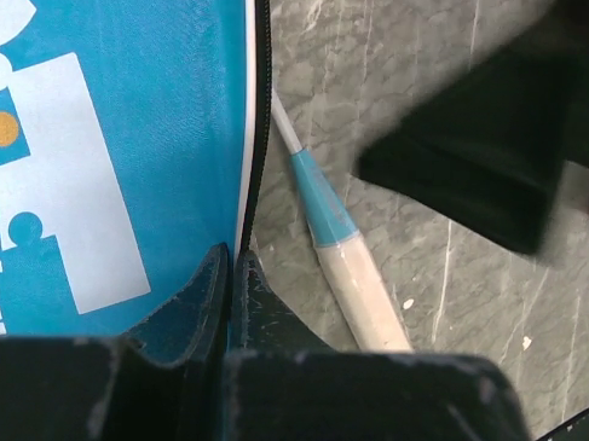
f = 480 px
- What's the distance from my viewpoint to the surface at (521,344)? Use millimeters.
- 337mm
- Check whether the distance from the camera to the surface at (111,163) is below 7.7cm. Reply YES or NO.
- NO
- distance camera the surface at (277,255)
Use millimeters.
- 252mm
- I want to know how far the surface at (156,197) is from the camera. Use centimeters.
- 18.4cm
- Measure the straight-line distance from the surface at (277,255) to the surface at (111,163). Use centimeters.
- 10.3cm
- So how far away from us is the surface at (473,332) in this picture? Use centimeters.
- 31.7cm
